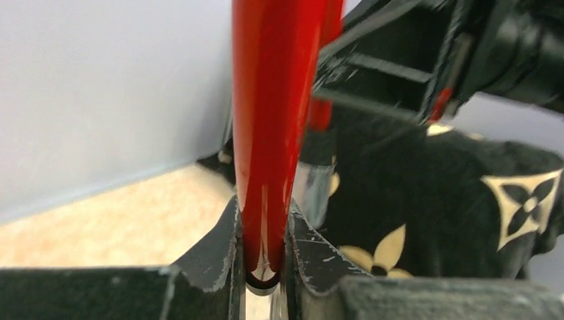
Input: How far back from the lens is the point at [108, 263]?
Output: about 54.0 centimeters
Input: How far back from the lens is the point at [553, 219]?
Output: about 60.8 centimeters
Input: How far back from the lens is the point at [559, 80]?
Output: about 24.5 centimeters
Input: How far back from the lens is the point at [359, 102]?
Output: about 20.2 centimeters
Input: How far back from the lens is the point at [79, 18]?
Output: about 57.0 centimeters
